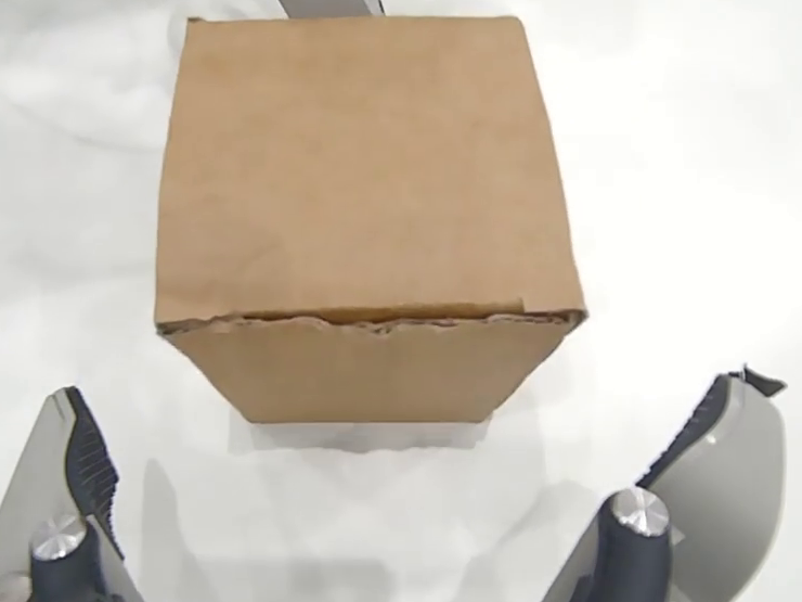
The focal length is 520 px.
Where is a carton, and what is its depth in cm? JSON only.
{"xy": [361, 186], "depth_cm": 10.5}
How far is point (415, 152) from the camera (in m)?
0.11
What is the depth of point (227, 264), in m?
0.10
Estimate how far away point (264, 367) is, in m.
0.12
